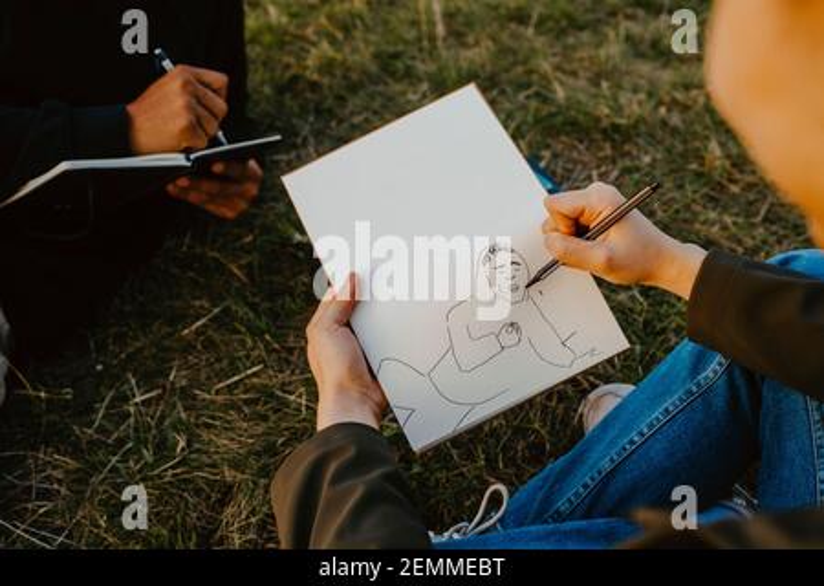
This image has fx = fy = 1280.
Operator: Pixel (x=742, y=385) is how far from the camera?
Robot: 1.16 metres
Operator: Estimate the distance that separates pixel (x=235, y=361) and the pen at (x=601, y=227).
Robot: 0.50 metres
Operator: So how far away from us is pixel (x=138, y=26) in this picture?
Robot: 1.31 metres
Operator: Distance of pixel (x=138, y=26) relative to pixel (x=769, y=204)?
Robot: 0.78 metres
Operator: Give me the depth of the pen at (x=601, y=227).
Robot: 1.16 metres
